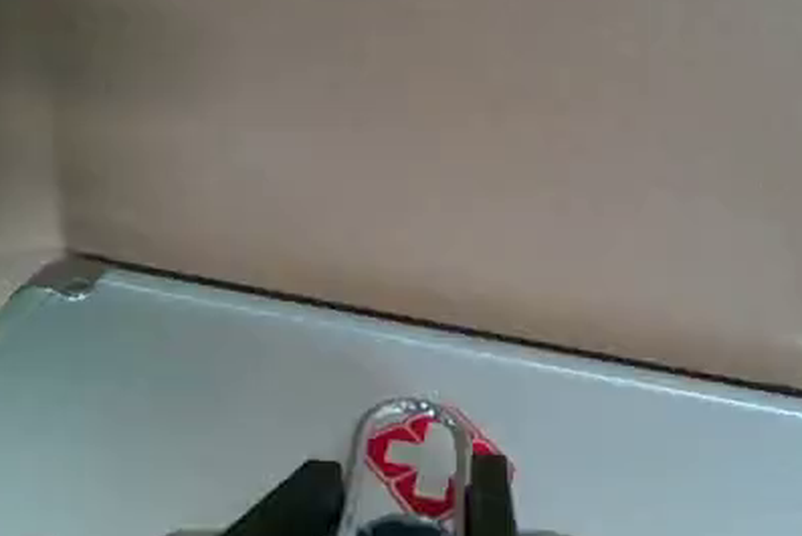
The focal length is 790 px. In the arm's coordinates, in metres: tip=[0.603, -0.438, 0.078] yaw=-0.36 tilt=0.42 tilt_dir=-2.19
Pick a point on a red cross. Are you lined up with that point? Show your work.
Red cross: at (421, 462)
Going straight down, the gripper lands at: (402, 494)
Error right in the picture ≈ 0.002 m
Error up in the picture ≈ -0.007 m (as if seen from straight overhead; perspective puts the point's pixel above the landing spot)
Picture right, in the arm's axes = (cos(yaw), sin(yaw)) = (cos(-0.36), sin(-0.36)) = (0.936, -0.352)
Picture up, in the arm's axes = (-sin(yaw), cos(yaw)) = (0.352, 0.936)
Move = error right × picture right + error up × picture up = 0.002 × (0.936, -0.352) + (-0.007) × (0.352, 0.936) = (-0.001, -0.007) m
New position = tip + move = (0.603, -0.438) + (-0.001, -0.007) = (0.602, -0.445) m
Distance to move = √((-0.001)² + (-0.007)²) = 0.007 m
Lined up (within 0.02 m)? 0.007 < 0.02, so yes
